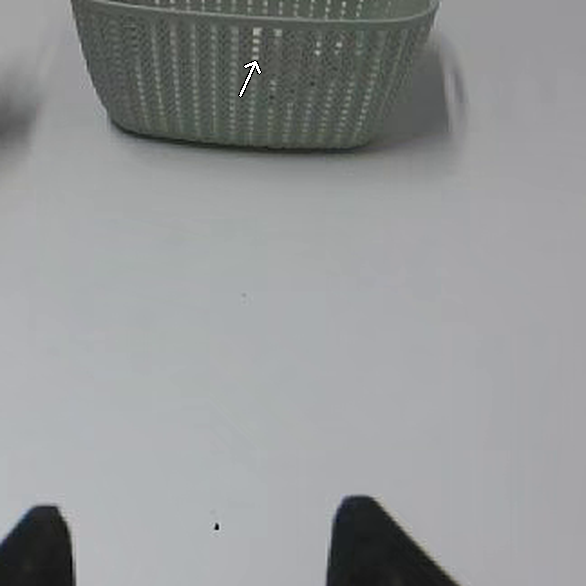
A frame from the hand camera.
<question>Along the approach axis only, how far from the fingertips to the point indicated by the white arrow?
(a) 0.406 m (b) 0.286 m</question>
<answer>(a) 0.406 m</answer>
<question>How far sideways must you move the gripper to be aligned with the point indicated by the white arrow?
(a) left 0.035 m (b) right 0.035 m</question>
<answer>(b) right 0.035 m</answer>
